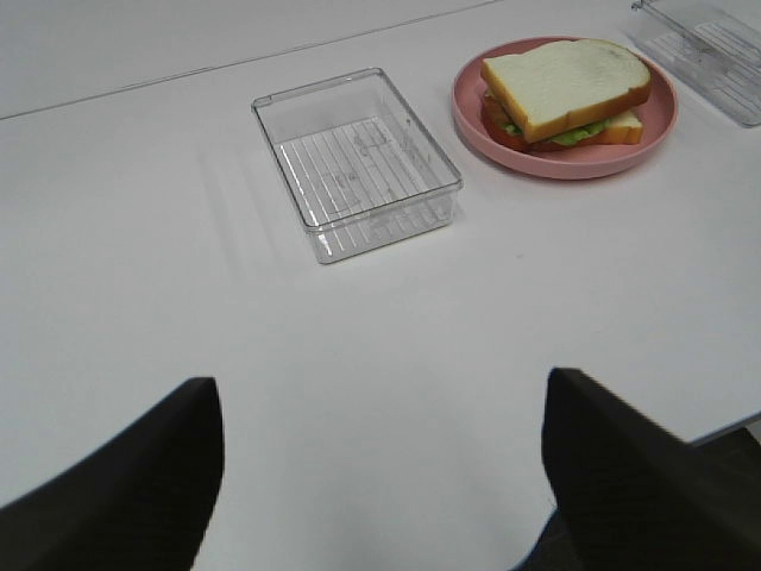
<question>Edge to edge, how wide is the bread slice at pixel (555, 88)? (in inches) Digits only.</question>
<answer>5.3</answer>
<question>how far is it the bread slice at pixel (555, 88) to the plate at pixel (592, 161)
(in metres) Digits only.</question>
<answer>0.073</answer>
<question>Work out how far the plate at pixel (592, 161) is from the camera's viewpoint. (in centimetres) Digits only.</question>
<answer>53.3</answer>
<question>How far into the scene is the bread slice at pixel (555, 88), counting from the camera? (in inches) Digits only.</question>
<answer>20.8</answer>
